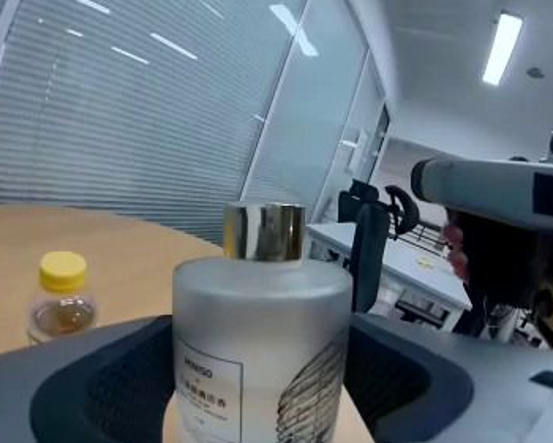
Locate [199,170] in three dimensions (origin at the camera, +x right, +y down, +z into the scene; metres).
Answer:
(-0.326, -0.217, 0.967)

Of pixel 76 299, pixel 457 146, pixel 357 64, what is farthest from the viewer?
pixel 457 146

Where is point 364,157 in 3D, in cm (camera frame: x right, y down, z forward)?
(113.5, -81.0, 292.4)

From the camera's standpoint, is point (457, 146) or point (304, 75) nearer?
point (304, 75)

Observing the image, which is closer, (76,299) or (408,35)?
(76,299)

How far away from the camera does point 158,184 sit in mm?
836

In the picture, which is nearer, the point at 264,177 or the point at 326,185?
the point at 264,177

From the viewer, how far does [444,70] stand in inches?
116.32

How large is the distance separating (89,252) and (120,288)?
0.142 m

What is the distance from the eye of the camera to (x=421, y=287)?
1.096 meters

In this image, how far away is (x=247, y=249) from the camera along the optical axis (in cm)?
7.2

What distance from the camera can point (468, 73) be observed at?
275.1 centimetres

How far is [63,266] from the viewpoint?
0.514 feet

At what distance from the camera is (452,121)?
3.136m

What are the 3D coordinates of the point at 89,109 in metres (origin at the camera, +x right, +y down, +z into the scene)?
(-0.540, -0.317, 0.530)

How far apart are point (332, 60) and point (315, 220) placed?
1.411 meters

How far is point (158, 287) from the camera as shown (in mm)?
444

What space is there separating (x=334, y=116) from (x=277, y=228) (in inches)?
77.68

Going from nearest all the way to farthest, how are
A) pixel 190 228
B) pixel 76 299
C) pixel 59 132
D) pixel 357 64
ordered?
pixel 76 299, pixel 59 132, pixel 190 228, pixel 357 64

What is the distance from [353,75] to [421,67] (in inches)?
99.29

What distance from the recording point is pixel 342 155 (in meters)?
2.263

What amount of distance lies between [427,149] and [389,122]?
2.534 ft

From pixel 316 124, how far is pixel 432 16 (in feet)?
8.818
